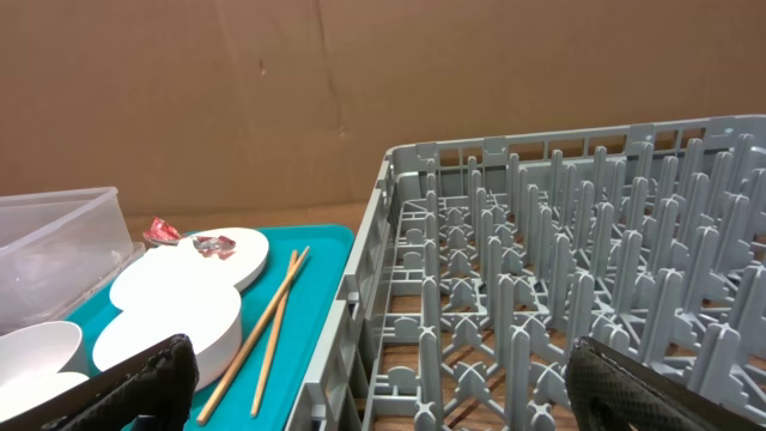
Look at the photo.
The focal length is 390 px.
Q: If the end effector travels 19 centimetres straight along where it's pointed, does it stop short of the chopsticks at pixel column 271, row 317?
A: Yes.
Q: Would the gripper have to move left or right to meet the chopsticks at pixel column 271, row 317?
A: Going by the photo, left.
